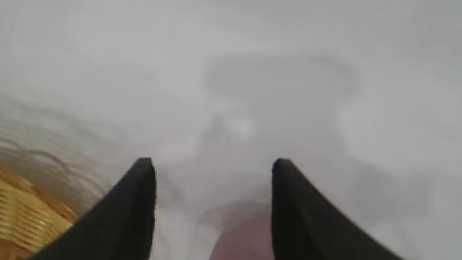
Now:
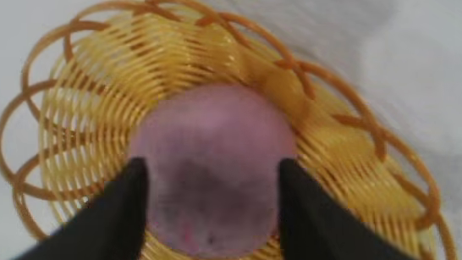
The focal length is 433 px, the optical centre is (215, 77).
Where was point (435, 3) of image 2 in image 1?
[129, 95]
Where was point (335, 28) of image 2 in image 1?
[75, 127]
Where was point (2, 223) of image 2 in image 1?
out of view
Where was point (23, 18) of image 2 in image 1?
out of view
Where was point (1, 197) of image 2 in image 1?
out of view
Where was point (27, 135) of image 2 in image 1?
out of view
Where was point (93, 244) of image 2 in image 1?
on the gripper
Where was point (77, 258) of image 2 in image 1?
on the gripper
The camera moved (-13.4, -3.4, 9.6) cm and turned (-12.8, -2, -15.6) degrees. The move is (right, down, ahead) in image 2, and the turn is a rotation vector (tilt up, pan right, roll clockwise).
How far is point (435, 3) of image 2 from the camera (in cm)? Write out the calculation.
Same point in image 1: (129, 95)
Lens distortion: small
Corrected for the turn = (129, 95) rotated by (12.8, 2, 15.6) degrees = (154, -24)
Disparity in x = 154 − 435 = -281 px
Pixels from centre = 154 − 215 = -61 px
Depth = (focal length × move right − pixels from centre × move ahead) / disparity = (433 × (-13.4) − (-61) × 9.6) / (-281) = (-5802.2 − (-585.6)) / (-281) = -5216.6 / (-281) = 18.6 cm
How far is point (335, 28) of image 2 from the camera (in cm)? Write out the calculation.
Same point in image 1: (75, 127)
Lens distortion: small
Corrected for the turn = (75, 127) rotated by (12.8, 2, 15.6) degrees = (95, -6)
Disparity in x = 95 − 335 = -240 px
Pixels from centre = 95 − 215 = -120 px
Depth = (focal length × move right − pixels from centre × move ahead) / disparity = (433 × (-13.4) − (-120) × 9.6) / (-240) = (-5802.2 − (-1152)) / (-240) = -4650.2 / (-240) = 19.4 cm
